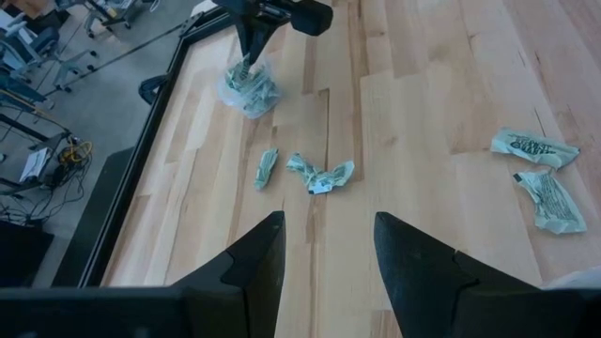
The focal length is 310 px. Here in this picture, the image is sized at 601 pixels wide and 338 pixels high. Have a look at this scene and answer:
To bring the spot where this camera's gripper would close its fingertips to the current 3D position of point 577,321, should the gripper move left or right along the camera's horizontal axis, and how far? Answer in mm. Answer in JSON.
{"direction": "right", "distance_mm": 23}

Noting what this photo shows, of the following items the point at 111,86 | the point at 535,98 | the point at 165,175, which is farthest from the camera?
the point at 111,86

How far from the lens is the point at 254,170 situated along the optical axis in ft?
1.353

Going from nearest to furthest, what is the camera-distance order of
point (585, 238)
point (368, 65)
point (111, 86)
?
point (585, 238) → point (368, 65) → point (111, 86)

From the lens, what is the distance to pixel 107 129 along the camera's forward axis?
268.7 centimetres

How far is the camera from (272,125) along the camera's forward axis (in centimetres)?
43.7

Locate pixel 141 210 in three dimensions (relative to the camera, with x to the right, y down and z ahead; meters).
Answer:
(-0.260, 0.062, 0.486)

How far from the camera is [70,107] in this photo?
3.352 m

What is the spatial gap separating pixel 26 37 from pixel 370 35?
14.503 ft

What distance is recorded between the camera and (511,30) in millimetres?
333

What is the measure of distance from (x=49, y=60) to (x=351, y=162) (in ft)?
15.512

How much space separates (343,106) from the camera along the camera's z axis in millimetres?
393

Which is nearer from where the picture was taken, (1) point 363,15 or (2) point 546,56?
(2) point 546,56

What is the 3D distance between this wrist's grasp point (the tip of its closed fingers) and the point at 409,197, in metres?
0.208

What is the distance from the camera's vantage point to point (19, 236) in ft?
6.823

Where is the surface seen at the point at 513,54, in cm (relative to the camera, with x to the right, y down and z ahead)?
(22.1, -12.3, 31.7)

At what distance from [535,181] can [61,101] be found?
4611 mm

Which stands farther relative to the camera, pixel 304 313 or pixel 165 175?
pixel 165 175

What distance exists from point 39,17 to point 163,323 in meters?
4.859

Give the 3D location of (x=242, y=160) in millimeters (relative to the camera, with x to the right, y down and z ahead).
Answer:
(-86, -17, 432)

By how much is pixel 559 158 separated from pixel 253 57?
360mm

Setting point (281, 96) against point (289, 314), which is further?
point (281, 96)

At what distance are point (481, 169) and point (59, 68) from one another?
4657 mm

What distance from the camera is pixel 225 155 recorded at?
454mm

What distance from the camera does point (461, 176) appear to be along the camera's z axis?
0.928ft

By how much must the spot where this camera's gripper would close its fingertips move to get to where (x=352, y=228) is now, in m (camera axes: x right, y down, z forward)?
(0.040, 0.038, 0.198)

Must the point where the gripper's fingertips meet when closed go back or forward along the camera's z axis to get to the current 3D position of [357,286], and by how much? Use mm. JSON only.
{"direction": "forward", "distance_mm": 169}
